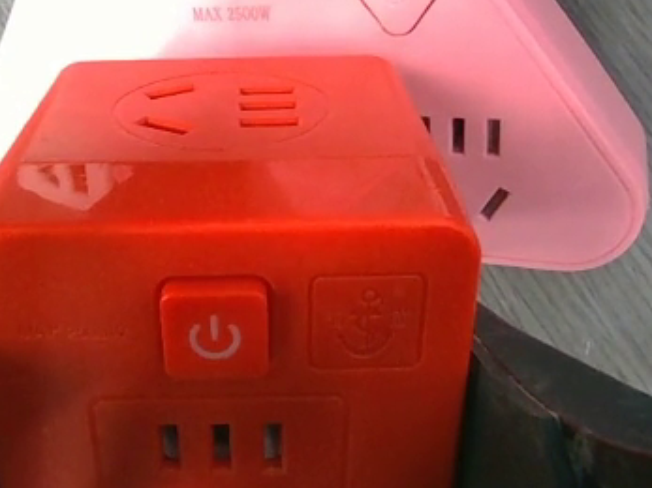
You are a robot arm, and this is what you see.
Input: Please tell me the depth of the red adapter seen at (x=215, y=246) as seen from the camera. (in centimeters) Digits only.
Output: 8.8
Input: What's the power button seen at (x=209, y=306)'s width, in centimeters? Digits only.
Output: 1.2
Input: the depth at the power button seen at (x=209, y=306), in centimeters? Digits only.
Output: 8.9
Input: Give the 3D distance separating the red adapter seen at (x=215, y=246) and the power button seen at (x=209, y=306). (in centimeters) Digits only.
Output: 0.7
